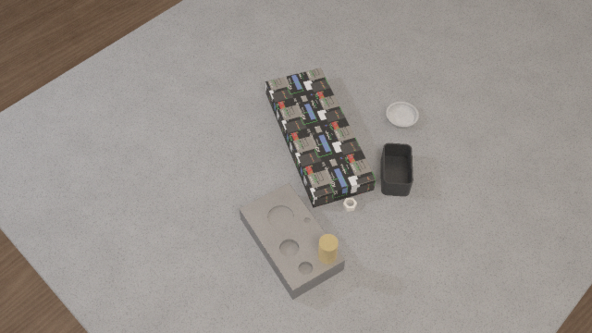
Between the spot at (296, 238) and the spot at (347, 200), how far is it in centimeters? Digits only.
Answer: 11.9
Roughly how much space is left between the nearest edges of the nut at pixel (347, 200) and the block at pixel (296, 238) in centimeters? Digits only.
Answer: 6.2
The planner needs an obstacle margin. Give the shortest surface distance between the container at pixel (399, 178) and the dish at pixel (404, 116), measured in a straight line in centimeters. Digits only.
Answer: 5.5
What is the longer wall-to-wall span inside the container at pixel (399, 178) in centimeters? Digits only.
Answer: 7.7
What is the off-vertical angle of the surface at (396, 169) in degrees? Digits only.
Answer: 90
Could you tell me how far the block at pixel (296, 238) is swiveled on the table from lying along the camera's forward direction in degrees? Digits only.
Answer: 32
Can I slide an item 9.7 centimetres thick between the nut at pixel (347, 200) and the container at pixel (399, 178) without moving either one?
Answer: No.
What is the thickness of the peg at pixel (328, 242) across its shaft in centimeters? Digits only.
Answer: 2.7
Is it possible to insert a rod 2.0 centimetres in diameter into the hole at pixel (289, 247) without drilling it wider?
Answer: Yes.
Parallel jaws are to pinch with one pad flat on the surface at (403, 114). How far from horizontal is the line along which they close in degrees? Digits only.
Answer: 89
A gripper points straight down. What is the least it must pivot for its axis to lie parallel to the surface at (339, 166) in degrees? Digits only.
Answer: 90
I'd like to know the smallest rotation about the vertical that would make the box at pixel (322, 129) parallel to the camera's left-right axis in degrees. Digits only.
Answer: 71
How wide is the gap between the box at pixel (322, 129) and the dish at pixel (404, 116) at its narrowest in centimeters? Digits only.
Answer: 7.8
